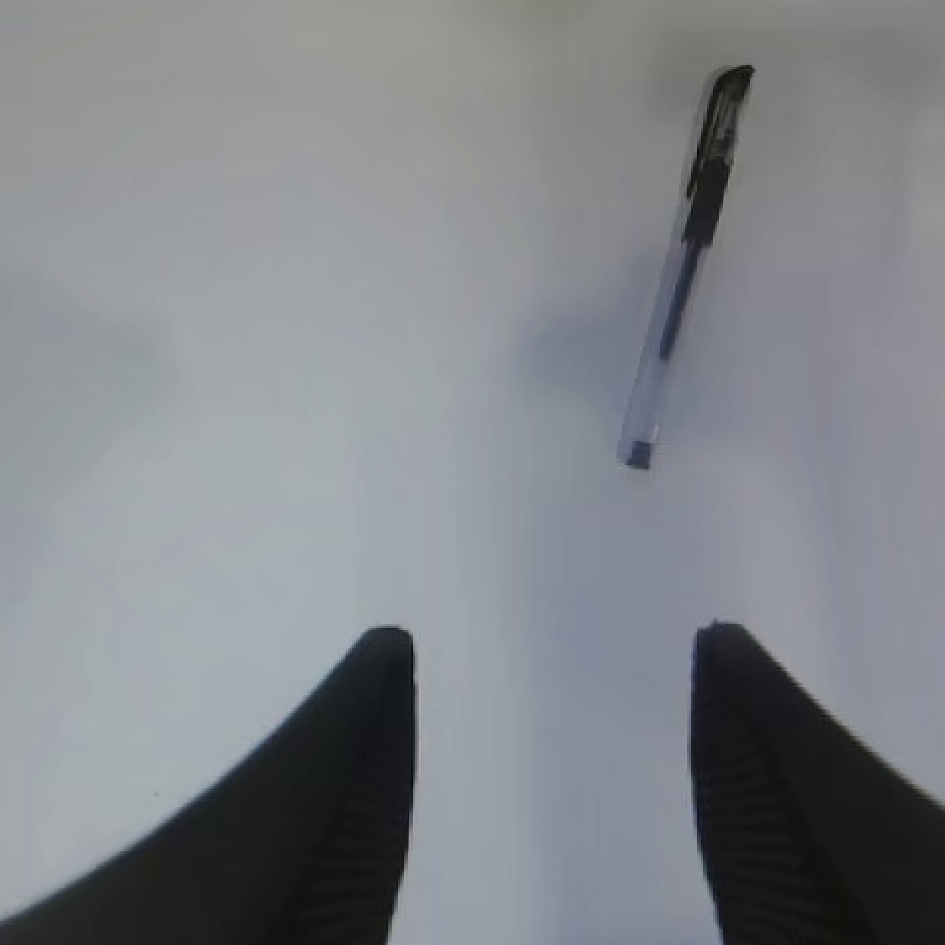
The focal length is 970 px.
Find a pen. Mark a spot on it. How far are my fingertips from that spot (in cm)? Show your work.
Where the fingertips would meet: pixel (555, 696), depth ~ 12.0 cm
Pen: pixel (719, 136), depth ~ 34.5 cm
Ahead = object depth - fingertip depth = 34.5 - 12.0 = 22.5 cm
Right of the fingertips ~ 6.2 cm
Down from the fingertips ~ -14.0 cm
Distance = sqrt(ahead**2 + right**2 + down**2) = sqrt(22.5**2 + 6.2**2 + (-14.0)**2) = 27.2 cm
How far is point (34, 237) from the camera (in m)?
0.312
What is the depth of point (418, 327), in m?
0.329
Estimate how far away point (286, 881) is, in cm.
6.9
